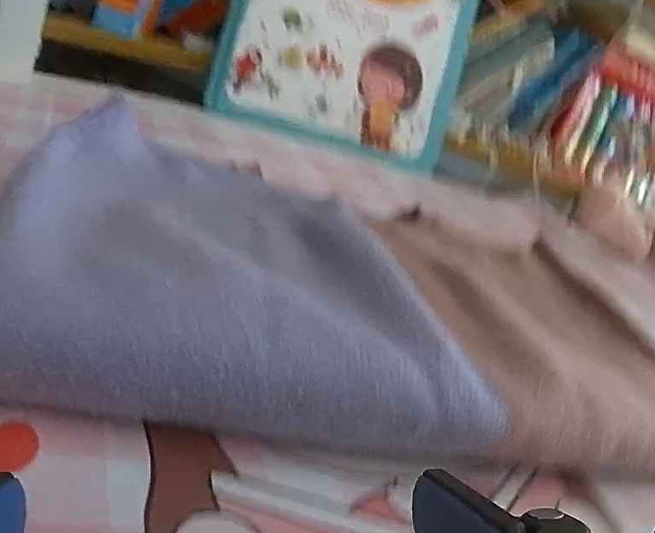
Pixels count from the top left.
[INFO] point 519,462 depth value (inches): 9.5
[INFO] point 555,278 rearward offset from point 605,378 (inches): 5.2
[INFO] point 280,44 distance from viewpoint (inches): 21.4
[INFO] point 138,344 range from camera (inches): 6.9
